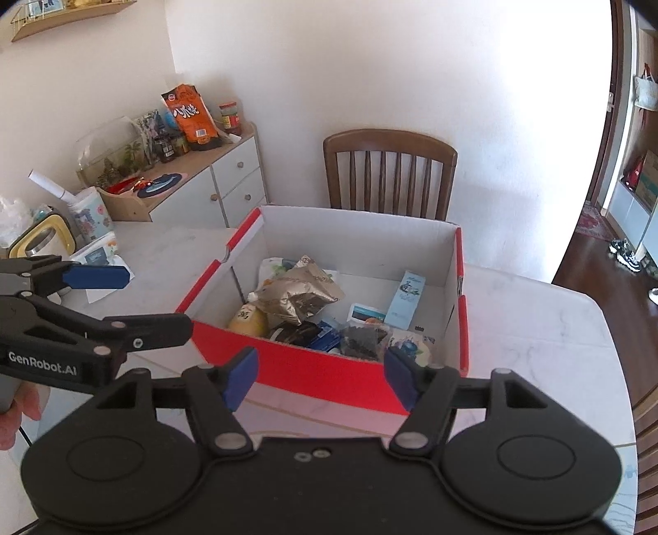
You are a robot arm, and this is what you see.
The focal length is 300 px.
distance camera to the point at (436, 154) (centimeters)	88.8
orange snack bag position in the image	(191, 119)
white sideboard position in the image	(230, 185)
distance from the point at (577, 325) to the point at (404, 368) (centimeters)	44.1
